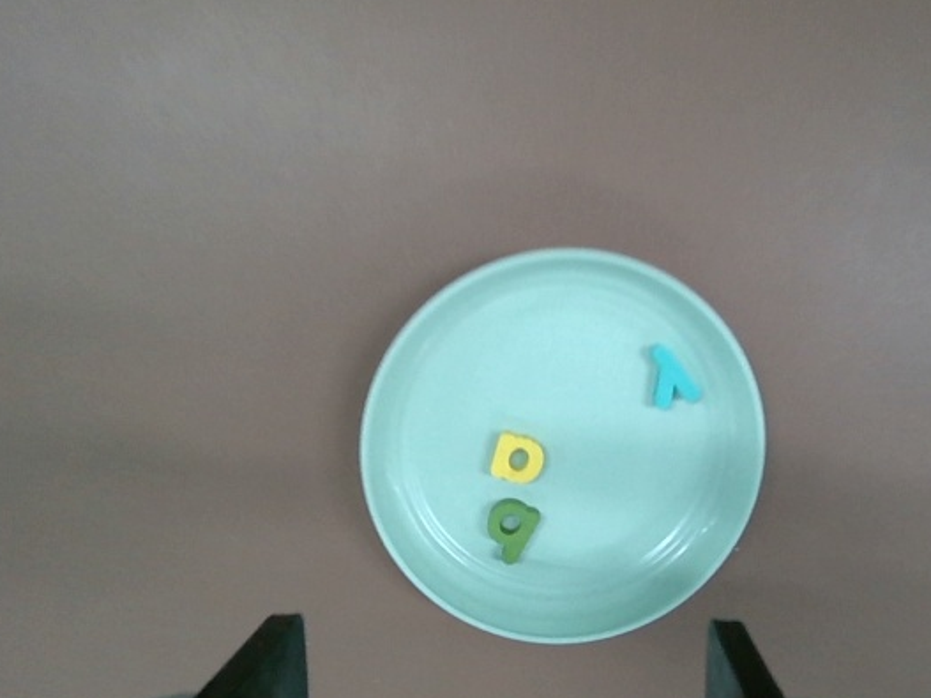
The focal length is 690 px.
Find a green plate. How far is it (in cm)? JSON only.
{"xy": [553, 338], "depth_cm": 34.5}
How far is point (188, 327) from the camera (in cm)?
33.7
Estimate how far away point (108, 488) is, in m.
0.348
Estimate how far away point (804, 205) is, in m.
0.349
